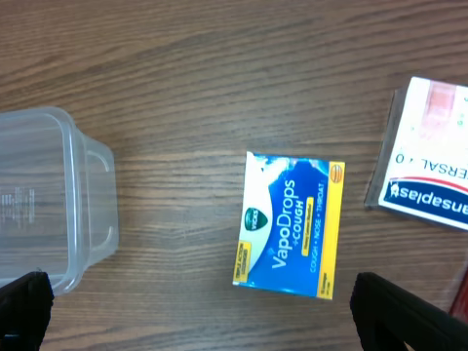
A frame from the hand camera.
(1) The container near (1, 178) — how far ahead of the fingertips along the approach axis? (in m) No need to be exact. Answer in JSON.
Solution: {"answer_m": 0.23}
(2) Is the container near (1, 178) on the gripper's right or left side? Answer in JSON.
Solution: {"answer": "left"}
